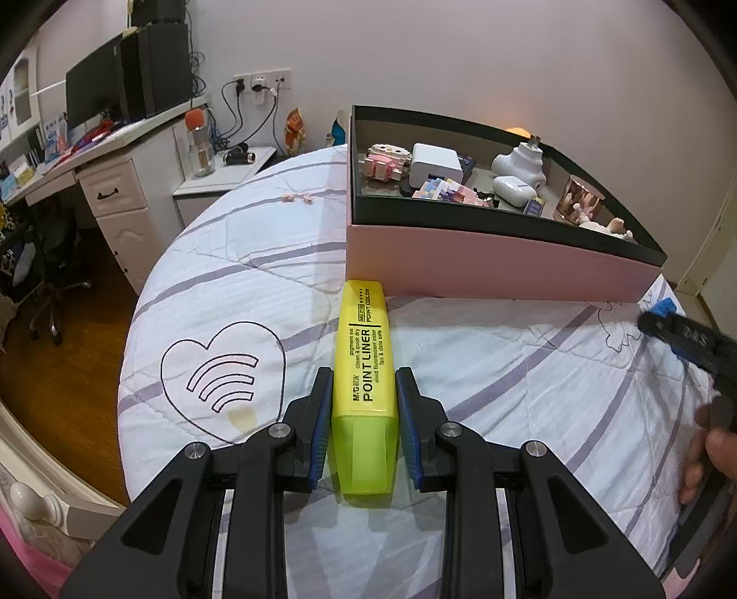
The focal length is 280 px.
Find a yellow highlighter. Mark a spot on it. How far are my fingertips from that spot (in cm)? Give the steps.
Where the fingertips would meet: at (361, 377), depth ≈ 13.1 cm
Yellow highlighter: at (364, 394), depth ≈ 10.5 cm
Forward = object depth - fingertip depth = 10.5 - 13.1 = -2.6 cm
Right of the fingertips ≈ 0.1 cm
Down from the fingertips ≈ 0.0 cm
Straight-line distance = √(forward² + right² + down²) = √((-2.6)² + 0.1² + 0.0²) = 2.6 cm
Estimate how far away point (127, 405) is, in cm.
9.9
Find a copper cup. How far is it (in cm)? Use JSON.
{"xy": [579, 192], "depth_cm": 20.2}
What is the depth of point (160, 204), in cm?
74.5
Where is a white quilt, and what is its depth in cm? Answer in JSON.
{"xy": [242, 298], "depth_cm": 14.6}
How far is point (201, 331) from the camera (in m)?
0.13
